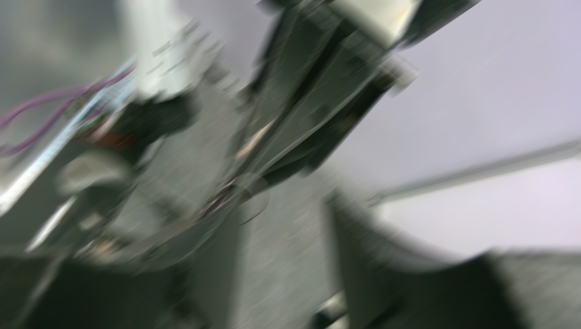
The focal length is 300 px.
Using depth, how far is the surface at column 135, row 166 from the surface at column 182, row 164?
The distance is about 8.8 centimeters.

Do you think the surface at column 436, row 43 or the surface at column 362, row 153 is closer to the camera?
The surface at column 436, row 43, it seems.

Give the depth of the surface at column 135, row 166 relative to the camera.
I'd estimate 51.0 centimeters.

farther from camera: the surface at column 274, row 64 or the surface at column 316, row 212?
The surface at column 316, row 212, by depth.

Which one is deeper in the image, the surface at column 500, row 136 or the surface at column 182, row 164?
Probably the surface at column 500, row 136.

